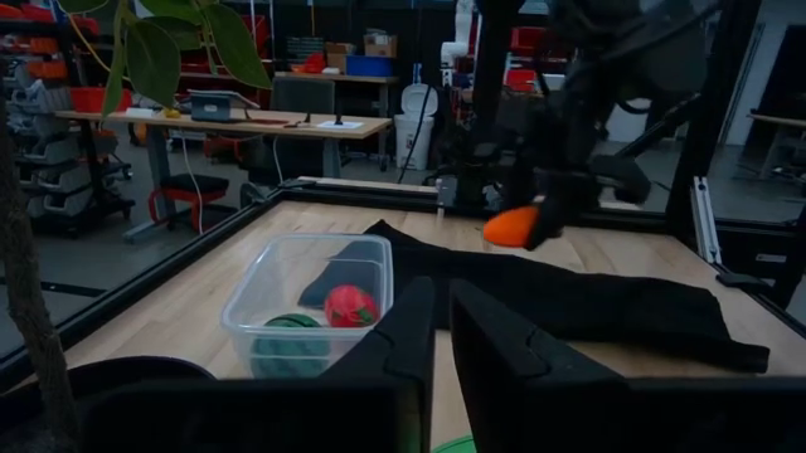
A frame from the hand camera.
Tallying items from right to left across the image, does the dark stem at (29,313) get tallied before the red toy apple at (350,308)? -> no
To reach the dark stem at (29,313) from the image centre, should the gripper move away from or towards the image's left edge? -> towards
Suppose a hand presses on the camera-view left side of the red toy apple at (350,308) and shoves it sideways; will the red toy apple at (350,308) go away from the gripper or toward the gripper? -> toward the gripper
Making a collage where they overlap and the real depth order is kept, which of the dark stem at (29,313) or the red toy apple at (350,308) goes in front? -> the dark stem
